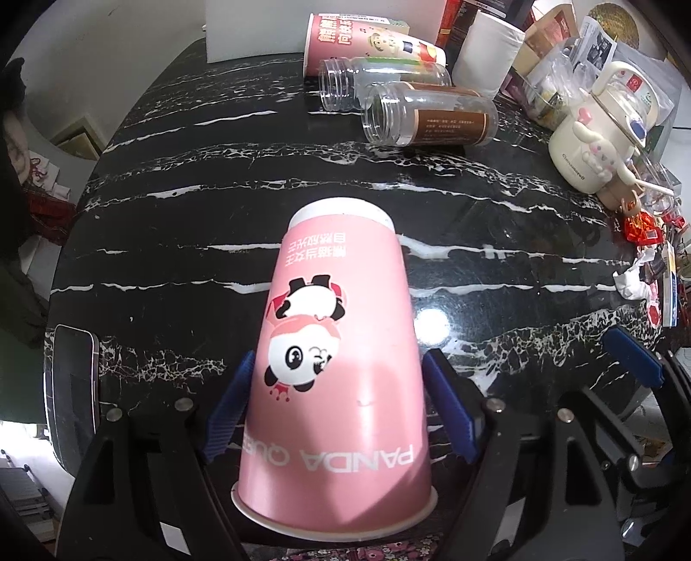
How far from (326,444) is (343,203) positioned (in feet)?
0.329

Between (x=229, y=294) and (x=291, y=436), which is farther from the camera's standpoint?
(x=229, y=294)

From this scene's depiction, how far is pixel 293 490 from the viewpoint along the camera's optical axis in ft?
0.201

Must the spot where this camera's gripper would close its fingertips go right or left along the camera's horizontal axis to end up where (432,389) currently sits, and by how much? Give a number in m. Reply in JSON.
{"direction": "right", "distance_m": 0.038}

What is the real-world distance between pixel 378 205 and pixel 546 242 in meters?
0.172

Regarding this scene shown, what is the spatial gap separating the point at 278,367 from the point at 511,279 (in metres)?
0.189

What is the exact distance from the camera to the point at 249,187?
19.6cm

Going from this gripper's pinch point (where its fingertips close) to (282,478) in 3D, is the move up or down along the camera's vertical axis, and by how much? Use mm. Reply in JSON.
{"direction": "down", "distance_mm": 29}

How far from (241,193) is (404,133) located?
0.455ft

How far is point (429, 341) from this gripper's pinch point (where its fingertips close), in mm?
67

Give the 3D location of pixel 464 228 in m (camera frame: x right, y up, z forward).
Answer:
(0.099, 0.039, 0.196)

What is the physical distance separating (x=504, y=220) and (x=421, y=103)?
0.125 metres

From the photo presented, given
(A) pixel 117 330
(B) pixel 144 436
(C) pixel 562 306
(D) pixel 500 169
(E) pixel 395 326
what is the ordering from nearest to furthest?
1. (B) pixel 144 436
2. (E) pixel 395 326
3. (A) pixel 117 330
4. (C) pixel 562 306
5. (D) pixel 500 169

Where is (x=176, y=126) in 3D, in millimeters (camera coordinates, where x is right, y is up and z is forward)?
(-188, 172, 225)

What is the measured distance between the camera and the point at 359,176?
206 millimetres

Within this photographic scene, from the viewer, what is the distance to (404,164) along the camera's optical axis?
21.5 cm

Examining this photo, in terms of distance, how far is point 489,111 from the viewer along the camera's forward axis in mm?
181

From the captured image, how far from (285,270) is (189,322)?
0.096m

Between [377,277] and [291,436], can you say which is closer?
[291,436]

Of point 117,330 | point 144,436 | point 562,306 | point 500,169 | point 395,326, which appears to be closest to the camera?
point 144,436

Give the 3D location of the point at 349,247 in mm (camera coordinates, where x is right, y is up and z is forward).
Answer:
(3, 12, 108)

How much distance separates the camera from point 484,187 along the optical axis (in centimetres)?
21.5

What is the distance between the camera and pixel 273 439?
2.90 inches

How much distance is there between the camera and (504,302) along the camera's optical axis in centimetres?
17.6

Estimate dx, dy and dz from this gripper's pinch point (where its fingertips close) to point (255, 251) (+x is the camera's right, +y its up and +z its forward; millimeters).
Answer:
(-59, 52, 46)

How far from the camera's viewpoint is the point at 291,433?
7.3 cm

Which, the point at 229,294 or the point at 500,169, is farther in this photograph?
the point at 500,169
